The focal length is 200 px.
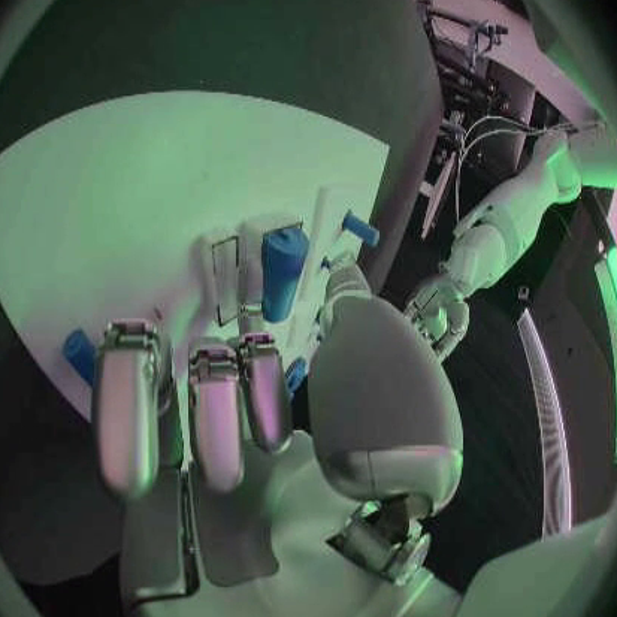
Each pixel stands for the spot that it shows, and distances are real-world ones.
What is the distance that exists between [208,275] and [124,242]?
59 mm

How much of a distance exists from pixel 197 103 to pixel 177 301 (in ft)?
0.306

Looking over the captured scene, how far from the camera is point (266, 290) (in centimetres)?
14.7

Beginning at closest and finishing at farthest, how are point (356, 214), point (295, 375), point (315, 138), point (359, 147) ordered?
point (315, 138) < point (359, 147) < point (356, 214) < point (295, 375)

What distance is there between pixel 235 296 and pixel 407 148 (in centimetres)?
38.9

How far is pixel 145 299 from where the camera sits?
0.304 ft

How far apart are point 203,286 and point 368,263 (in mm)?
371

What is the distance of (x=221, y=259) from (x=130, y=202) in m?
0.059

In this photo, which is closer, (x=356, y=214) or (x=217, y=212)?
(x=217, y=212)

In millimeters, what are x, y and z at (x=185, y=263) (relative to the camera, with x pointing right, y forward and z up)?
(-74, 107, 22)

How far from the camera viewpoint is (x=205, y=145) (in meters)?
0.085

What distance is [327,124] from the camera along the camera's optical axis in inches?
5.74

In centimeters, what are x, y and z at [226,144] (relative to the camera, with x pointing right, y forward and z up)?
(-4.4, 9.3, 7.5)

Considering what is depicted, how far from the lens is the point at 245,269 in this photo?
13.3cm

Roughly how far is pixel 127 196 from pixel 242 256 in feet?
0.246

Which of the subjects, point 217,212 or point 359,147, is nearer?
point 217,212

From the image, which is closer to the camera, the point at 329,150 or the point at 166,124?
the point at 166,124

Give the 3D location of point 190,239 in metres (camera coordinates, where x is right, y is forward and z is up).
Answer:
(-0.068, 0.103, 0.033)

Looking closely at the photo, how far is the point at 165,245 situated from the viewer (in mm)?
91

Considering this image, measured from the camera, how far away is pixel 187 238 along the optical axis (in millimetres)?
101

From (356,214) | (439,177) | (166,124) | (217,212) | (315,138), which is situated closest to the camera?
(166,124)

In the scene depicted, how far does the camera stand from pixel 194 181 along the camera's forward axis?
3.53 inches

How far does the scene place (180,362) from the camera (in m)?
0.132
